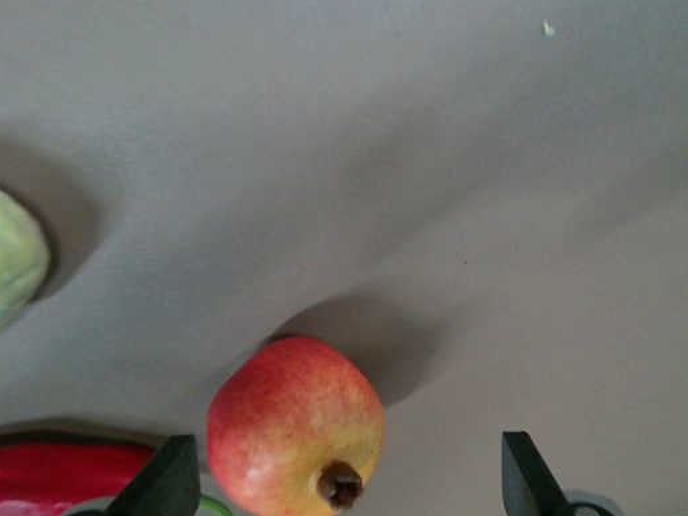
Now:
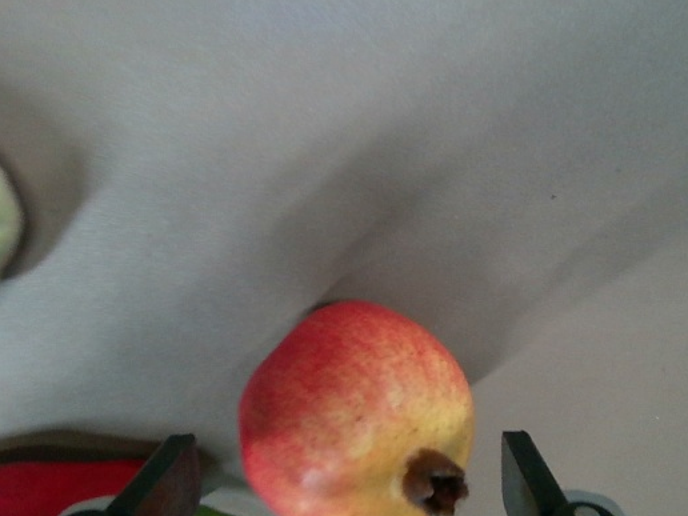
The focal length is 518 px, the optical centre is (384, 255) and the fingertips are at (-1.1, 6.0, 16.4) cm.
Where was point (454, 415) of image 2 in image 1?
[362, 435]
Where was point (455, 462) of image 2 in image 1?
[357, 471]
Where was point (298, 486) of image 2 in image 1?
[242, 479]
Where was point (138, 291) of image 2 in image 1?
[135, 315]
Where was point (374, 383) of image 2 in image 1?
[303, 410]
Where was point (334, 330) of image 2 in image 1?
[281, 364]
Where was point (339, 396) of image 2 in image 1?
[277, 418]
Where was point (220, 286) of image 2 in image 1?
[201, 315]
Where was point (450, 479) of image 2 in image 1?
[349, 484]
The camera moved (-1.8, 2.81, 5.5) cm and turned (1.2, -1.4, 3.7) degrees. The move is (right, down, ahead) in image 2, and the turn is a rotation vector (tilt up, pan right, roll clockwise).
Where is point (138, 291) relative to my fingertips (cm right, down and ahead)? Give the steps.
Match in image 1: (135, 315)
Lens distortion: small
Without the rotation = (135, 315) rotated by (-1.2, 1.4, -3.7) degrees = (154, 341)
Shift in y = 341 - 291 = 50 px
Pixels from centre = 341 - 255 = 86 px
Depth = (focal length * move down - pixels from centre * move ahead) / shift = (518 * 2.81 - 86 * 5.5) / 50 = (1455.58 - 473) / 50 = 982.58 / 50 = 19.7 cm
Right of the camera = (x - centre x) * depth / focal length = (138 - 384) * 19.7 / 518 = -9.4 cm
Down from the camera = (y - centre y) * depth / focal length = (291 - 255) * 19.7 / 518 = 1.4 cm
Offset = (right, down, depth) - fingertips = (-9.4, 1.4, 19.7) - (-1.1, 6.0, 16.4) = (-8.3, -4.6, 3.3) cm
Between the fingers? no
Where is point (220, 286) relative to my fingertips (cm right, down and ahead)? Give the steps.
Match in image 1: (201, 315)
Lens distortion: small
Without the rotation = (201, 315) rotated by (-1.2, 1.4, -3.7) degrees = (219, 337)
Shift in y = 337 - 286 = 51 px
Pixels from centre = 337 - 255 = 82 px
Depth = (focal length * move down - pixels from centre * move ahead) / shift = (518 * 2.81 - 82 * 5.5) / 51 = (1455.58 - 451) / 51 = 1004.58 / 51 = 19.7 cm
Right of the camera = (x - centre x) * depth / focal length = (220 - 384) * 19.7 / 518 = -6.2 cm
Down from the camera = (y - centre y) * depth / focal length = (286 - 255) * 19.7 / 518 = 1.2 cm
Offset = (right, down, depth) - fingertips = (-6.2, 1.2, 19.7) - (-1.1, 6.0, 16.4) = (-5.1, -4.8, 3.3) cm
Between the fingers? no
